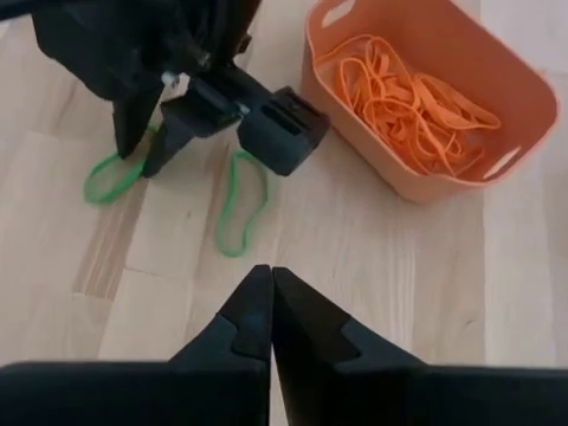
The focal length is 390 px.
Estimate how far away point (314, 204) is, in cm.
26.4
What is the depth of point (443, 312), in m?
0.246
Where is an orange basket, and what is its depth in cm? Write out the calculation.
Location: (443, 43)
Opposite edges: (355, 147), (478, 24)
Span in pixels = sqrt((478 - 355)**2 + (147 - 24)**2) = 174 px
Physical span ~ 10.9 cm
Depth = focal length * physical span / span in pixels = 390 * 10.9 / 174 = 24.4 cm
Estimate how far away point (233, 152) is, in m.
0.272
